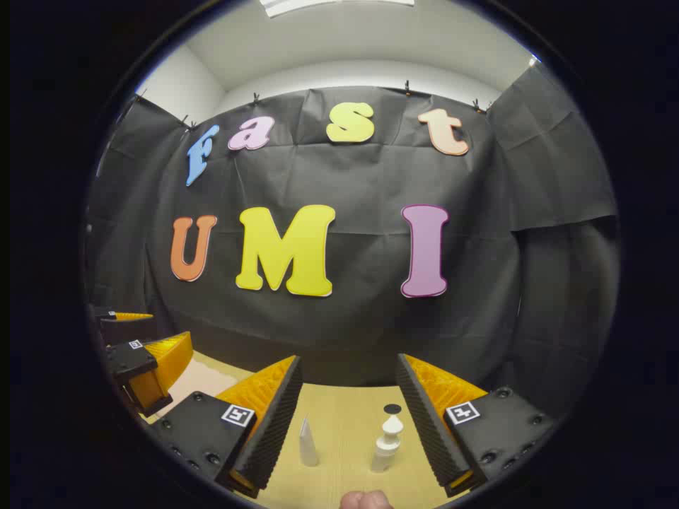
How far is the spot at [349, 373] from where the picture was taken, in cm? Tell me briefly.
The range from the camera to the spot at [349, 373] is 72.3cm.
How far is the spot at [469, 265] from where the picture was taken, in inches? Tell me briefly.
The range from the camera to the spot at [469, 265] is 28.9in.
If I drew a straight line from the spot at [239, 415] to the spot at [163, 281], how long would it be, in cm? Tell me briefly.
Going straight from the spot at [239, 415] to the spot at [163, 281] covers 119.6cm.
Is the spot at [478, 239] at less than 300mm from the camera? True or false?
false
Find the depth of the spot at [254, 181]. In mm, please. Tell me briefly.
In camera coordinates, the spot at [254, 181] has a depth of 861mm.
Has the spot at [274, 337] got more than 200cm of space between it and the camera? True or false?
false
